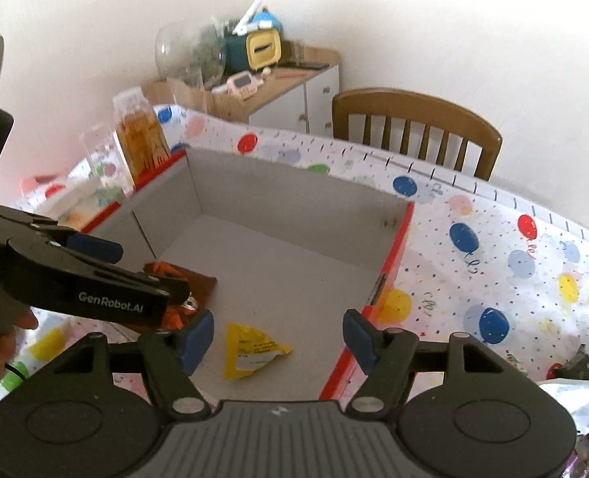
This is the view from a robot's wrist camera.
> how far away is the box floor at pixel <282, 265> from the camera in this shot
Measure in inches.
13.5 inches
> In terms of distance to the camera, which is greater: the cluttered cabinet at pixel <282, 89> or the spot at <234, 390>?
The cluttered cabinet at pixel <282, 89>
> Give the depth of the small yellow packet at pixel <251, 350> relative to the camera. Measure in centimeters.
24.0 centimeters
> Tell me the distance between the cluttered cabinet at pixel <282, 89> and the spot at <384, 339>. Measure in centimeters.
77.0 centimeters
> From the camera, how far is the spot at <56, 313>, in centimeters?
29.5 centimeters
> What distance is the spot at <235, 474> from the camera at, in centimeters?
3.7 centimeters
